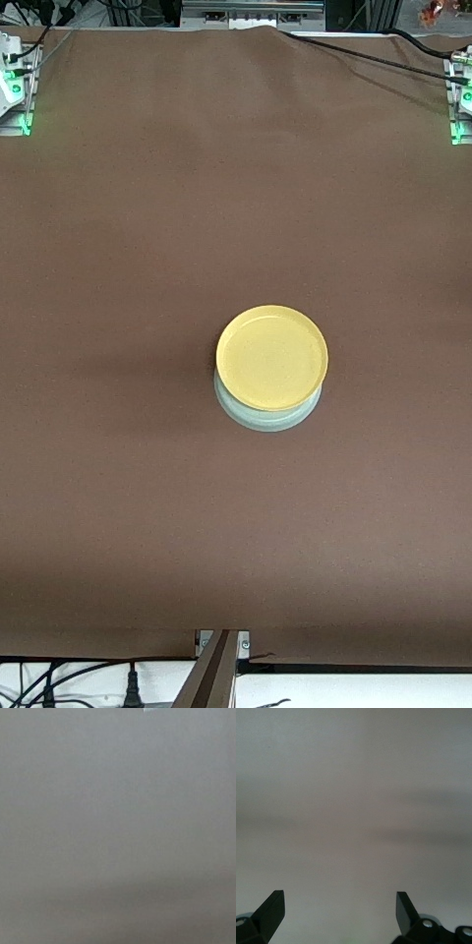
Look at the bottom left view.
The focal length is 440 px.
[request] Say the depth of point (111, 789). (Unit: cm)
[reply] Approximately 58.2 centimetres.
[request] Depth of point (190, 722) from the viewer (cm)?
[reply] 56.3 centimetres from the camera.
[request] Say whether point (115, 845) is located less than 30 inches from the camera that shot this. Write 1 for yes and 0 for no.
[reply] 1
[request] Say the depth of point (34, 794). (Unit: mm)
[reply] The depth is 593 millimetres.
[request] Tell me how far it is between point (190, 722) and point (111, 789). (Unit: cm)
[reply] Somewhere around 13.5 centimetres.
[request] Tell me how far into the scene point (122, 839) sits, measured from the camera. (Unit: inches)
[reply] Depth: 23.2 inches.
